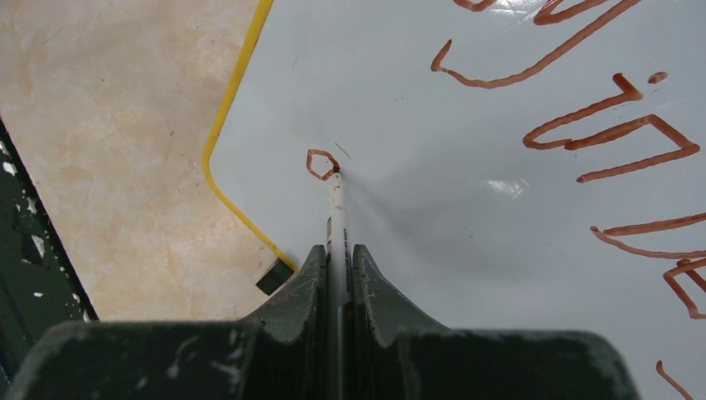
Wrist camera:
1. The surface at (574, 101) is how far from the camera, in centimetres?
It's roughly 12 centimetres from the lens.
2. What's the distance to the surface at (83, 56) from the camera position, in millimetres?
About 273 millimetres from the camera.
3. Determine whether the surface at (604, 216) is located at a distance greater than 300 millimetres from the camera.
no
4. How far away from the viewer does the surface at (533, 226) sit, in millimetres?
The camera is 153 millimetres from the surface at (533, 226).
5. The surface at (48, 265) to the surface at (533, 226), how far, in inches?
Looks like 13 inches.
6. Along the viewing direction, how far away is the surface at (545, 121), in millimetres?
130 millimetres, roughly.
